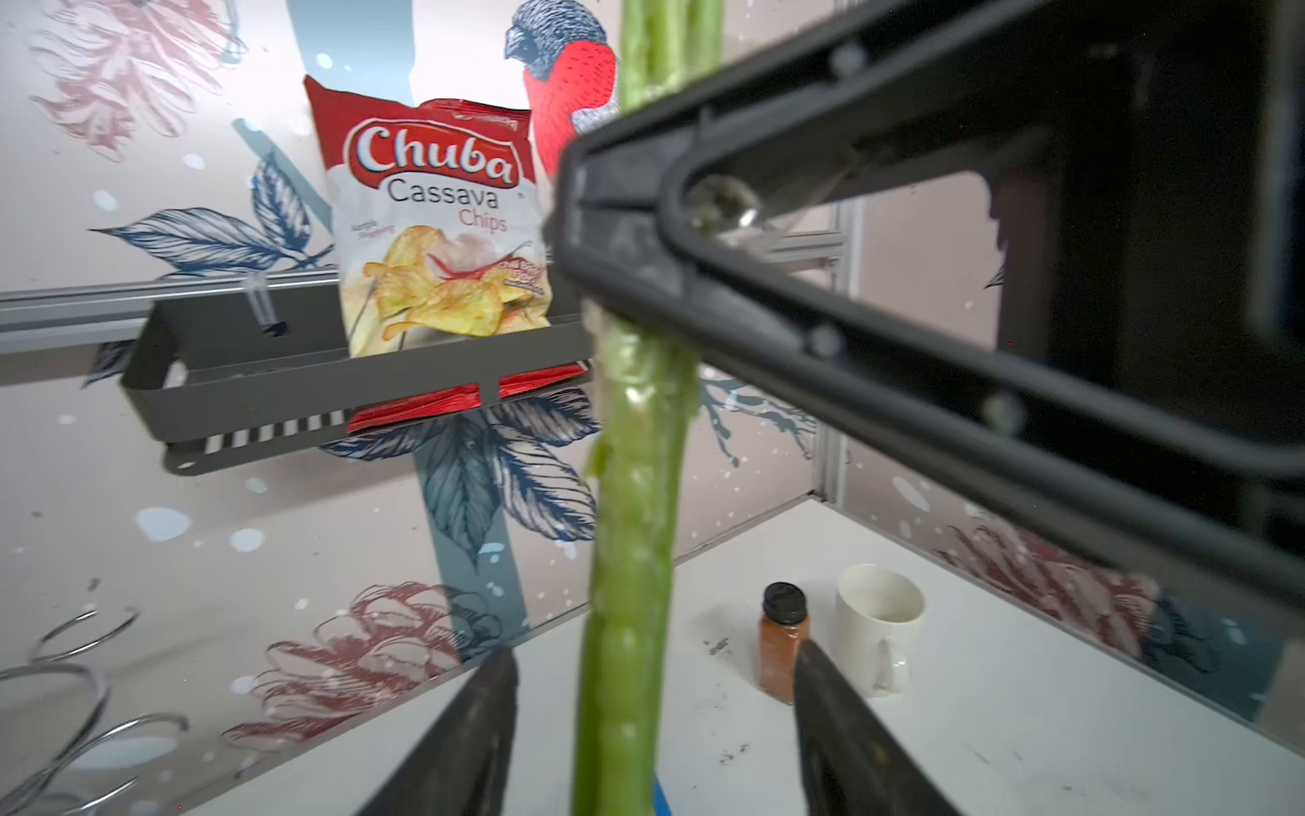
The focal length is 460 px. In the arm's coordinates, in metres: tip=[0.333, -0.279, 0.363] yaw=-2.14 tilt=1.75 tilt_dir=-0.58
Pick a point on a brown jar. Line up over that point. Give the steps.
Brown jar: pixel (782, 640)
Going straight down, the gripper lands: below the picture
Gap right in the picture ≈ 0.115 m
Gap up in the picture ≈ 0.290 m
Picture right, in the arm's axes = (cos(yaw), sin(yaw)) = (cos(-2.14), sin(-2.14)) = (-0.539, -0.842)
Picture up, in the arm's axes = (-sin(yaw), cos(yaw)) = (0.842, -0.539)
Move = gap right × picture right + gap up × picture up = 0.115 × (-0.539, -0.842) + 0.290 × (0.842, -0.539) = (0.182, -0.253) m
Target = tip + move = (0.333, -0.279) + (0.182, -0.253) = (0.515, -0.532) m
Distance to move = √(0.182² + (-0.253)²) = 0.312 m
Lined up before moving (within 0.02 m)? 0.312 ≥ 0.02, so no
